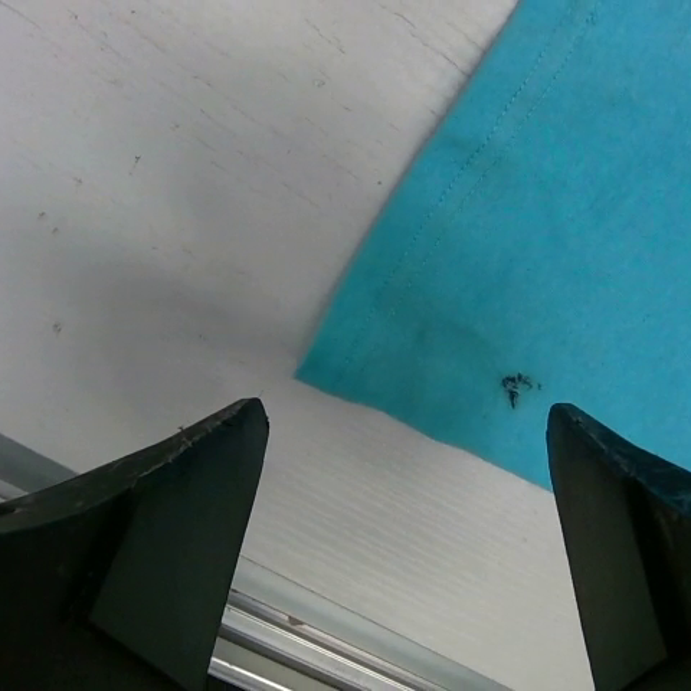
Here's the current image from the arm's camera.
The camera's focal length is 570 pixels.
Question: Figure out the distance from the fingertips to the cloth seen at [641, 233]. Measure in centimeters.
Answer: 9.0

